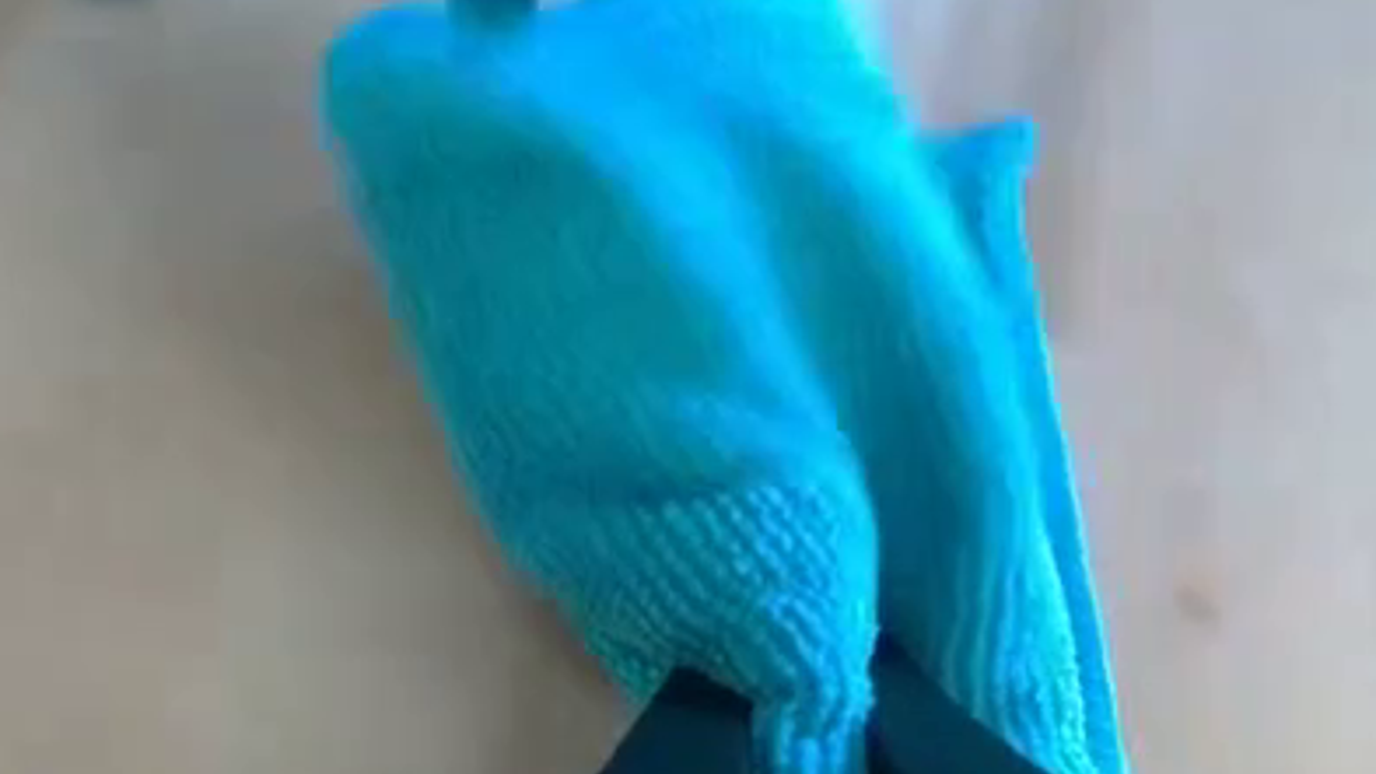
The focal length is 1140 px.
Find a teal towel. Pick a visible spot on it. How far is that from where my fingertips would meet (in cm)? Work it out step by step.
Where the fingertips would meet: pixel (786, 702), depth ~ 10.9 cm
Teal towel: pixel (712, 285), depth ~ 10.4 cm
Ahead = object depth - fingertip depth = 10.4 - 10.9 = -0.5 cm
Right of the fingertips ~ -0.7 cm
Down from the fingertips ~ -3.9 cm
Distance = sqrt(ahead**2 + right**2 + down**2) = sqrt((-0.5)**2 + (-0.7)**2 + (-3.9)**2) = 4.0 cm
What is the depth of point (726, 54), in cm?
11.4
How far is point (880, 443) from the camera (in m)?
0.105
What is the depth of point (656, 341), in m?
0.104
